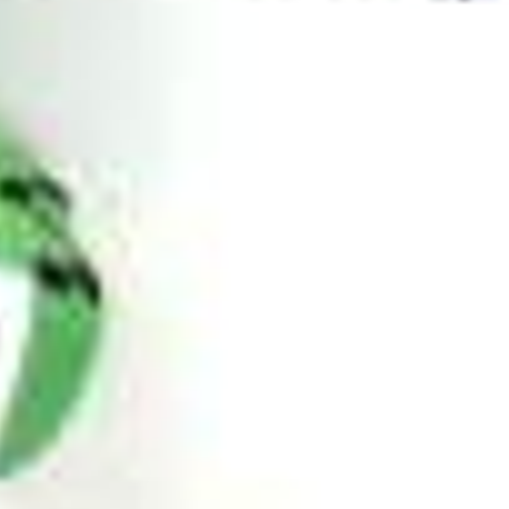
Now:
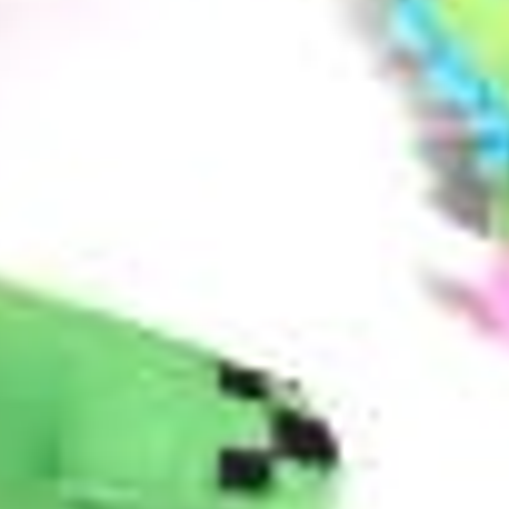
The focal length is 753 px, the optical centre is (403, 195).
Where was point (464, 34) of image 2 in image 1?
out of view
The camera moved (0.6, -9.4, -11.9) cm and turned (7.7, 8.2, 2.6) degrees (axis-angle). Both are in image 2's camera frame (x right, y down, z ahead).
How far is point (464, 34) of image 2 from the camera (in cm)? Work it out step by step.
Same point in image 1: out of view, so can't triangulate
Depth by eye ≈ 25.7 cm
